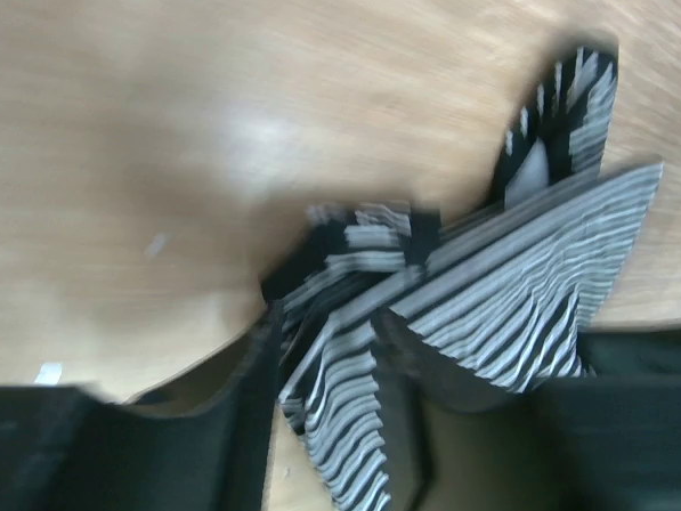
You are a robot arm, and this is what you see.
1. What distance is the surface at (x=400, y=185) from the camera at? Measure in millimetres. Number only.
177
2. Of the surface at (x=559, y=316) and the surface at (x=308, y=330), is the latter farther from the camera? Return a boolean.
false
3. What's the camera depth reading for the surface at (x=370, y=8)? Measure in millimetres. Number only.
141
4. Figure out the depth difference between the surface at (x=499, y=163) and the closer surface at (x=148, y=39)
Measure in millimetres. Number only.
91
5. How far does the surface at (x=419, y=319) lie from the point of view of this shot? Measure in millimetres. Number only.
188
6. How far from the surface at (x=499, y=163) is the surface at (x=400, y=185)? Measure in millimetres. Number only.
57
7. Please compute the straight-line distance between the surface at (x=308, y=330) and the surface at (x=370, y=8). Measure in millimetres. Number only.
112
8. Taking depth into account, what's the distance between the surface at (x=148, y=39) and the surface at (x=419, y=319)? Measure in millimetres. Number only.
138
